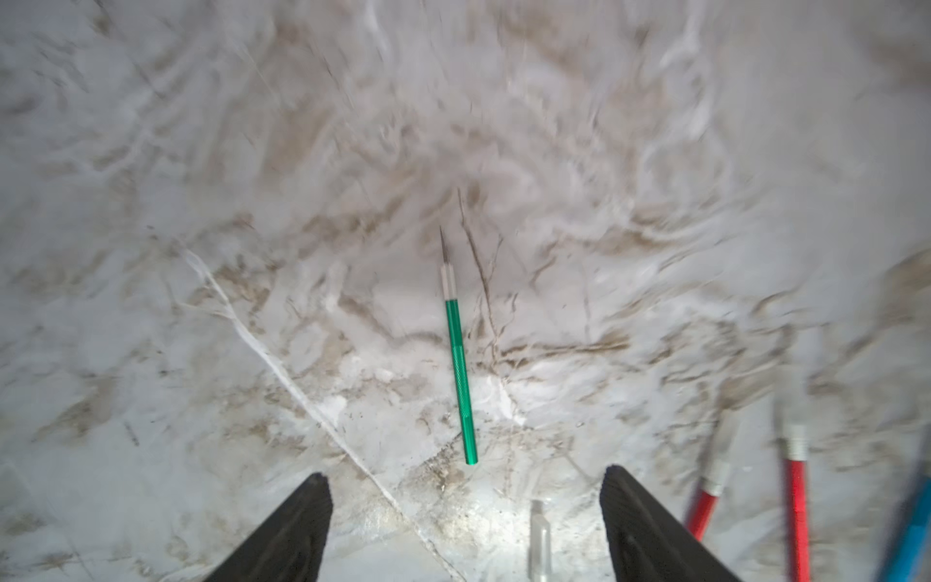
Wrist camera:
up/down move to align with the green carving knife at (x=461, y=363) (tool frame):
down 33 millimetres
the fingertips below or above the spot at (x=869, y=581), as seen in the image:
above
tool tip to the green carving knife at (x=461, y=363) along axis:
100 millimetres
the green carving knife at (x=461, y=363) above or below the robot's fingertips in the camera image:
above
